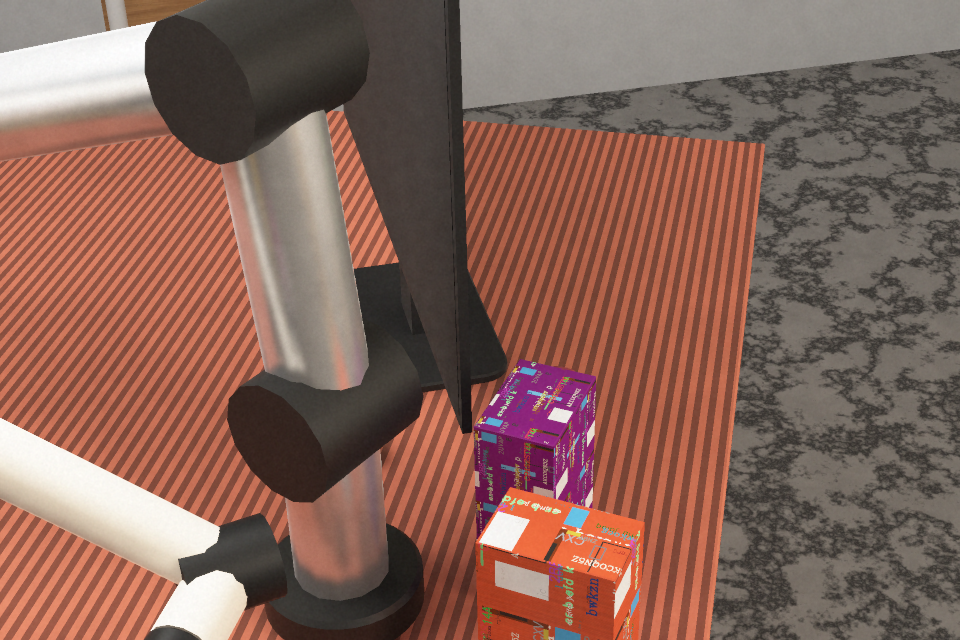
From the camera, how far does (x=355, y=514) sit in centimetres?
105.5

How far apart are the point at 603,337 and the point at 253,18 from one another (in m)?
0.653

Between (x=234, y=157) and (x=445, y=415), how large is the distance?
1.640 ft

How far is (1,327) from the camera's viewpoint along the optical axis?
4.827 feet

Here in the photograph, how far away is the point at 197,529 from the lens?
942 mm

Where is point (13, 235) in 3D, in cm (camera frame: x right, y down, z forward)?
(-51.4, -9.3, 162.2)

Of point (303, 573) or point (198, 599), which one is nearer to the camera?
point (198, 599)

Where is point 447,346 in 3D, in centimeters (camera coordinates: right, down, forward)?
(-2.6, 2.1, 116.5)

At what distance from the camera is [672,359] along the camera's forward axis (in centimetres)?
140.2

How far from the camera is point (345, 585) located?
1089 mm

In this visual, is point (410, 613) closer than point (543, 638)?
No

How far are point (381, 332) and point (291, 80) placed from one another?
8.98 inches

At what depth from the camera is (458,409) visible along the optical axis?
115.7cm

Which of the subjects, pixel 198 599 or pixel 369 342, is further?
pixel 369 342

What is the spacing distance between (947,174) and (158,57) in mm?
2781

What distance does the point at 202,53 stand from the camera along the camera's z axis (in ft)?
2.823

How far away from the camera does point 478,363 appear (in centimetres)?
138.6
